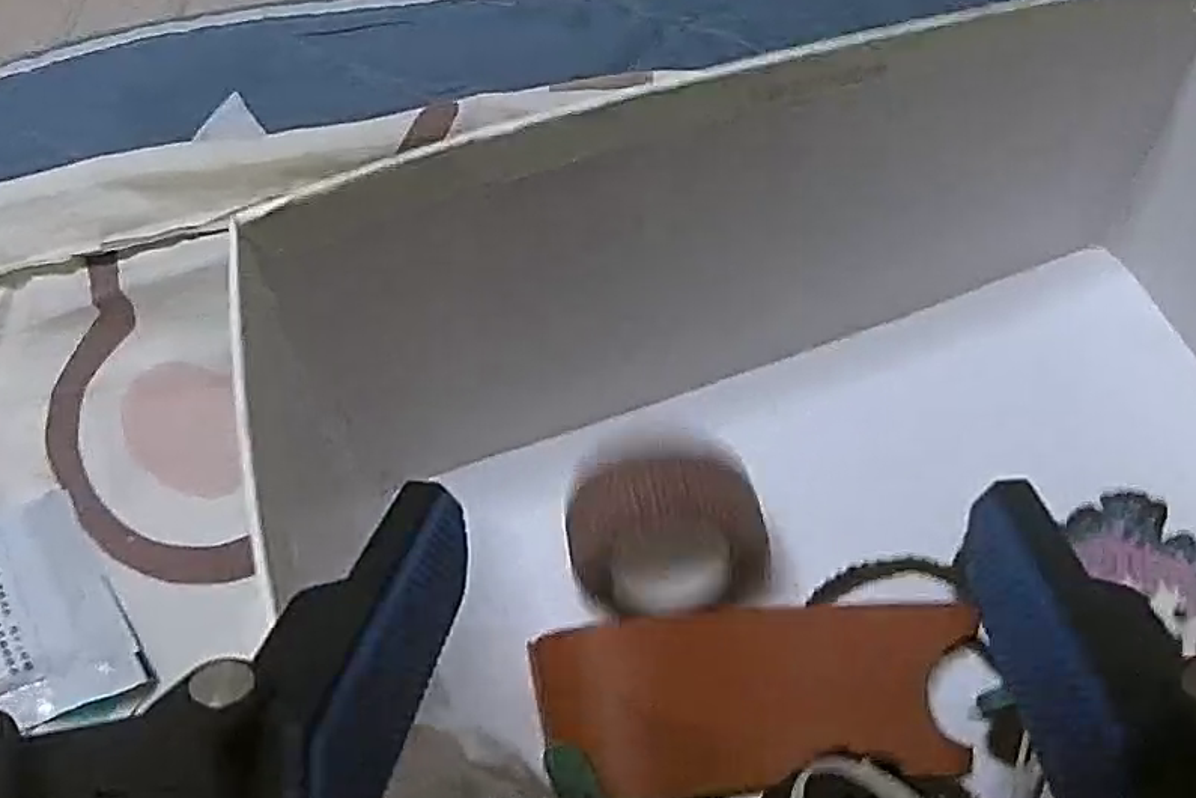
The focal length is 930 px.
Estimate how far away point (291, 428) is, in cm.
16.1
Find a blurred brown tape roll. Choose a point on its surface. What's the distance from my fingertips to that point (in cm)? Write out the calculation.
Where the fingertips would meet: pixel (708, 504), depth: about 13.1 cm
Blurred brown tape roll: pixel (664, 541), depth: about 22.2 cm
Ahead = object depth - fingertip depth = 22.2 - 13.1 = 9.1 cm
Right of the fingertips: about -1.1 cm
Down from the fingertips: about 3.4 cm
Straight-line distance = sqrt(ahead^2 + right^2 + down^2) = sqrt(9.1^2 + (-1.1)^2 + 3.4^2) = 9.8 cm
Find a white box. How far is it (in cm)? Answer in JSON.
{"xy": [719, 196], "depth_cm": 21.3}
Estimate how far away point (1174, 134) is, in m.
0.266
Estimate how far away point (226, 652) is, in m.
0.207
